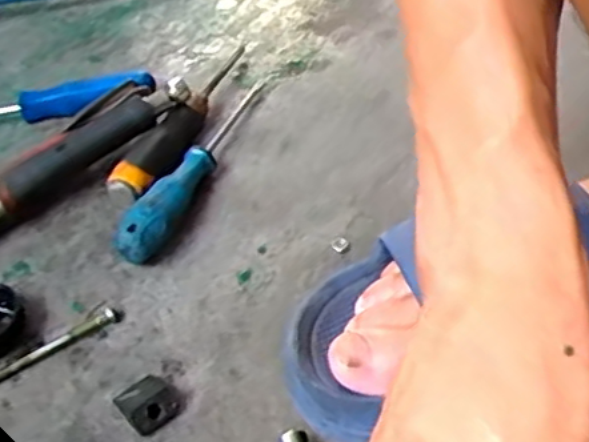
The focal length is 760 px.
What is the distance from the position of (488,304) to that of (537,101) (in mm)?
69

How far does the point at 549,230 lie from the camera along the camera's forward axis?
9.40 inches

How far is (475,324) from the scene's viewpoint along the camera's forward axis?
0.24 metres

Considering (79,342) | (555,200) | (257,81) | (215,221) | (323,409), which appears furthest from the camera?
(257,81)

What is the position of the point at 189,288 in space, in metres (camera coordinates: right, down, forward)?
(-0.059, 0.038, 0.439)

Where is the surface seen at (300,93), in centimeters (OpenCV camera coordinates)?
(0.5, -9.6, 57.2)

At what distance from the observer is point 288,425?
14.50 inches

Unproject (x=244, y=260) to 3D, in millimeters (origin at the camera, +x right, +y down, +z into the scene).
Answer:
(-29, 23, 452)

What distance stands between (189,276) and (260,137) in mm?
132

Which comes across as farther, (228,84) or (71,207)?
(228,84)

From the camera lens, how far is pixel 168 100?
1.704ft

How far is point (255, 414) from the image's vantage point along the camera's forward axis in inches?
14.72

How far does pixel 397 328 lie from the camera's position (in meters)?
0.34

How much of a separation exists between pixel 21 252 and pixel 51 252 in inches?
0.71

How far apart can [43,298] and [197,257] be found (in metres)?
0.09

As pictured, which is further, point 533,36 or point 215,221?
point 215,221

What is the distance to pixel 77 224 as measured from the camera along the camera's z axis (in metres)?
0.49

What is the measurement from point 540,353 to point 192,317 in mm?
230

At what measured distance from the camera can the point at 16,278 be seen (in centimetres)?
45.3

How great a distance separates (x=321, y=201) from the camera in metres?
0.48

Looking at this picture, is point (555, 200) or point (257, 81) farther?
point (257, 81)

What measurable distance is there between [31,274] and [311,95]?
0.782ft

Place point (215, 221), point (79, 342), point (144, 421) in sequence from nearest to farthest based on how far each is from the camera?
point (144, 421)
point (79, 342)
point (215, 221)
